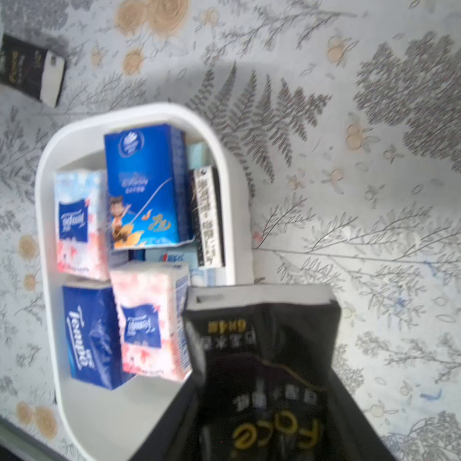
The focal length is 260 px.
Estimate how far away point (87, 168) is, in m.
0.20
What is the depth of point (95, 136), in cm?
18.2
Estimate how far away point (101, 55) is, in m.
0.25
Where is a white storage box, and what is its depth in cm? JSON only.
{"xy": [110, 420], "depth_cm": 21.8}
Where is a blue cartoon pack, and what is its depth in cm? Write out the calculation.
Position in the image: (146, 151)
Edge pixels: (109, 189), (187, 183)
Apparent size = √((187 - 109)² + (189 - 183)²) = 78 px
Actual size ≈ 5.3 cm
Distance from the camera = focal length · actual size / apparent size = 260 · 5.3 / 78 = 17.7 cm
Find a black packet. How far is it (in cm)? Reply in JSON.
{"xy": [31, 68], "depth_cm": 24.6}
